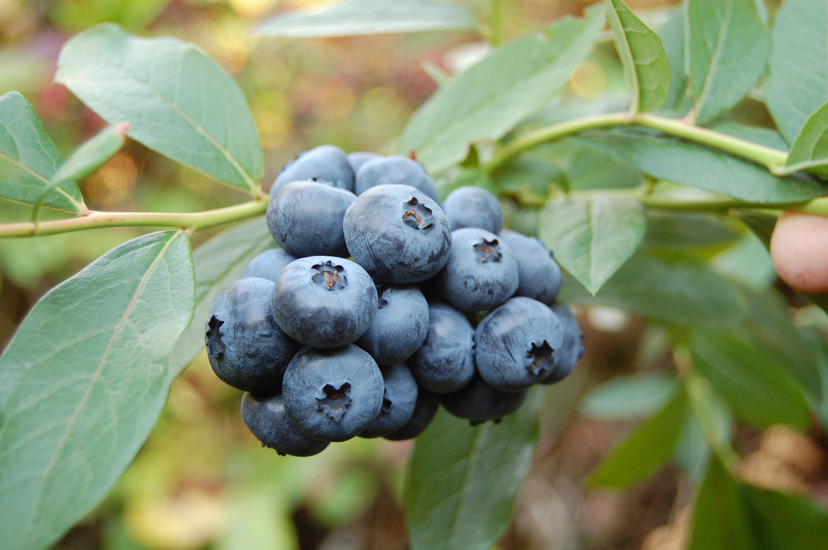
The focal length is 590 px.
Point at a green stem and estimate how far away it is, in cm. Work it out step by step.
Pixel: (650, 123)
Edge pixels: (496, 152), (787, 155)
Size in the image = √((787 - 496)² + (155 - 152)²) = 291 px
Actual size ≈ 5.2 cm
Distance from the camera = focal length × actual size / size in the image = 590 × 5.2 / 291 = 10.5 cm
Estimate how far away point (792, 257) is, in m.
0.101
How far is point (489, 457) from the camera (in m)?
0.123
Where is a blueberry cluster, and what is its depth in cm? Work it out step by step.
Pixel: (384, 308)
Edge pixels: (209, 321), (556, 295)
Size in the image = √((556 - 209)² + (321 - 295)²) = 348 px
Actual size ≈ 4.9 cm
Distance from the camera = focal length × actual size / size in the image = 590 × 4.9 / 348 = 8.3 cm
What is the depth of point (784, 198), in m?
0.096
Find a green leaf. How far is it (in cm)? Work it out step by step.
Pixel: (166, 100)
Edge pixels: (69, 39), (262, 161)
Size in the image = √((262 - 69)² + (161 - 39)²) = 228 px
Actual size ≈ 4.0 cm
Distance from the camera = focal length × actual size / size in the image = 590 × 4.0 / 228 = 10.4 cm
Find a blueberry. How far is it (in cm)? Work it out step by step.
Pixel: (398, 234)
Edge pixels: (348, 208), (445, 260)
Size in the image = √((445 - 348)² + (260 - 208)²) = 110 px
Actual size ≈ 1.5 cm
Distance from the camera = focal length × actual size / size in the image = 590 × 1.5 / 110 = 8.0 cm
